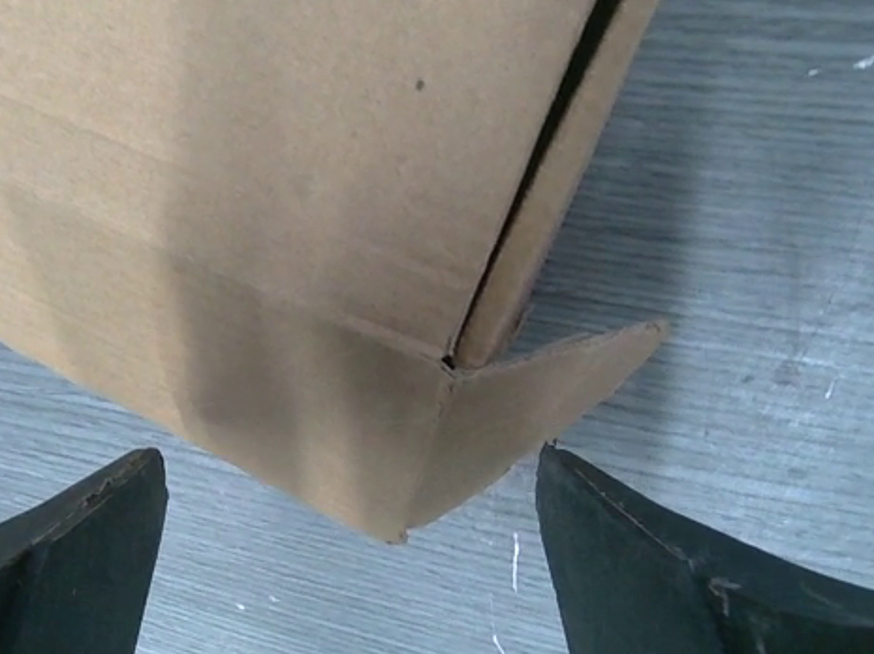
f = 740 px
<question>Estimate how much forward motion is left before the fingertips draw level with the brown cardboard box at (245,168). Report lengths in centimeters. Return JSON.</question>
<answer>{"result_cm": 1.7}</answer>
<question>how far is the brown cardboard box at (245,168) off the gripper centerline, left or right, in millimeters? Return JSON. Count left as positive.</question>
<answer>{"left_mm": 15}</answer>
